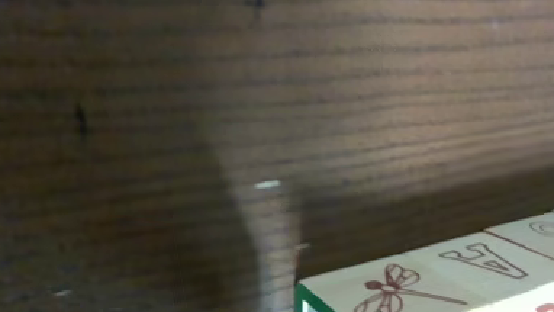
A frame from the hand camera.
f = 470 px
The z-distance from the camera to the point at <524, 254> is 4.6 in.
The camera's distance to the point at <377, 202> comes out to 4.5 in.
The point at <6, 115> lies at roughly 2.9 in from the camera.
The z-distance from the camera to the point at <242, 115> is 3.7 in.
